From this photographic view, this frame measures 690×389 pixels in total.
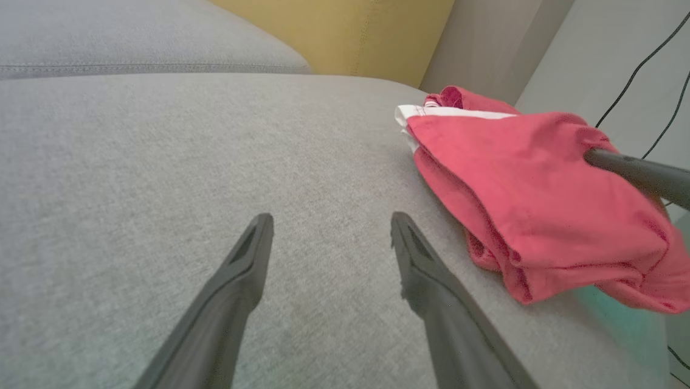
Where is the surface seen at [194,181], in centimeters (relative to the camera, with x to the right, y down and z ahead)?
(-7.8, -0.7, 15.0)

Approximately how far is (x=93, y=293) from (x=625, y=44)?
1.06 metres

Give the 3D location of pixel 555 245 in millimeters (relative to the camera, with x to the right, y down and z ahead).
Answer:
(107, 26, 154)

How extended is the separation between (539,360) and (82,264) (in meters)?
0.20

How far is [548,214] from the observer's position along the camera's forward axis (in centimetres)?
15.6

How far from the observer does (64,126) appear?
0.16 meters

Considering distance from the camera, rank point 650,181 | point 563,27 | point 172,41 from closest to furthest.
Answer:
1. point 650,181
2. point 172,41
3. point 563,27

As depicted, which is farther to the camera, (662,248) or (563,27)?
(563,27)

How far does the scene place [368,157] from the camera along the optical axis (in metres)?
0.23

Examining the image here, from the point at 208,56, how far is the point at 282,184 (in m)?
0.41

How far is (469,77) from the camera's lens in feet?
2.69

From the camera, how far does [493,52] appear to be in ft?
2.52

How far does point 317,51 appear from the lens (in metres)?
0.67

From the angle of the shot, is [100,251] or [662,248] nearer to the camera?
[100,251]

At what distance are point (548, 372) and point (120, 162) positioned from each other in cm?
23.2

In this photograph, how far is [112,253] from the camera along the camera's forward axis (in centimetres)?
10.6

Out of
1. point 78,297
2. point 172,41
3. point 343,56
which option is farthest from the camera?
point 343,56

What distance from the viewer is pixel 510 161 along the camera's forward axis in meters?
0.19

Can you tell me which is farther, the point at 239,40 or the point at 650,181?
the point at 239,40

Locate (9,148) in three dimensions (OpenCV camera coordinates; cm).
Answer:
(-16.5, -2.3, 13.1)

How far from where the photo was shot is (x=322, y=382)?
0.323 ft

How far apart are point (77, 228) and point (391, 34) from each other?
2.159 ft

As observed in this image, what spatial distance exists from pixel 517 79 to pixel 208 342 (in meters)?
0.98
